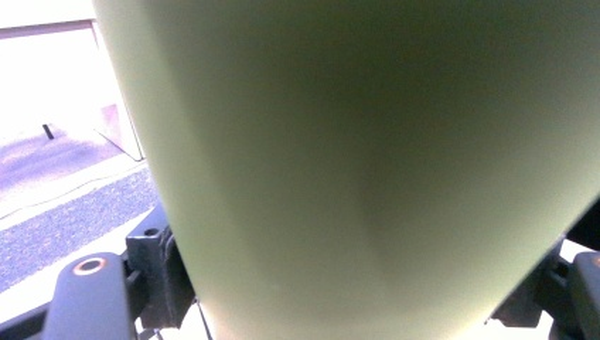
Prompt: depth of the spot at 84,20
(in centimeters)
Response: 123.5 cm

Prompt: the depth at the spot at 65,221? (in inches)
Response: 50.8 in

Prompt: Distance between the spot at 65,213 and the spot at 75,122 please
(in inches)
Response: 38.1 in

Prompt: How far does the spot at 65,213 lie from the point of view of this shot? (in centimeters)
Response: 133.1 cm

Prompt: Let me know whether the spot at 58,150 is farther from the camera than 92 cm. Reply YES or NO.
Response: YES

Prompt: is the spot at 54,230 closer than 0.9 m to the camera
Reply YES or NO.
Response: NO

